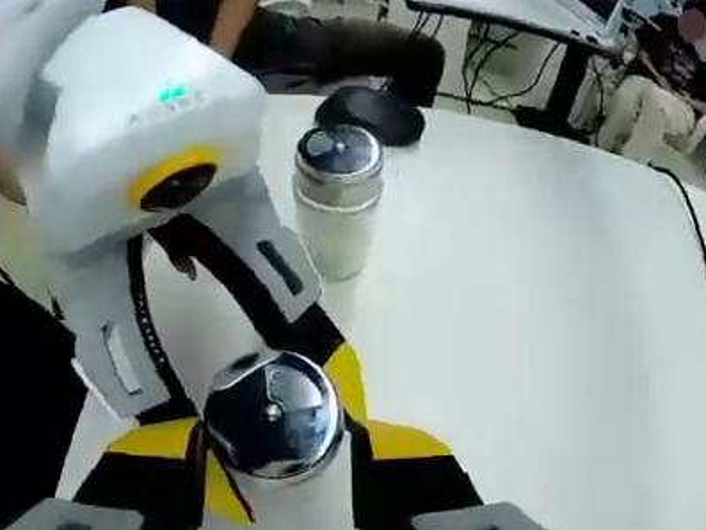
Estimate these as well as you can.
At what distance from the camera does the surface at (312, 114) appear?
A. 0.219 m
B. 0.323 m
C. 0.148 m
B
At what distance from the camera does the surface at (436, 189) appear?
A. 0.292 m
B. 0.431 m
A
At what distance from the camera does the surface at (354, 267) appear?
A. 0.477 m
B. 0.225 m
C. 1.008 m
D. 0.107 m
B
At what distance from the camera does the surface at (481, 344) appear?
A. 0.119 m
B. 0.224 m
B
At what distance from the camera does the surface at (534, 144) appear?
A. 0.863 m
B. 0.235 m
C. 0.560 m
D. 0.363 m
D
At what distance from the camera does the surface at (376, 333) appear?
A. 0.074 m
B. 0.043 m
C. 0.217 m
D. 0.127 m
C
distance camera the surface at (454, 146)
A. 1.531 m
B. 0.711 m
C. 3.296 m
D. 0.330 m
D
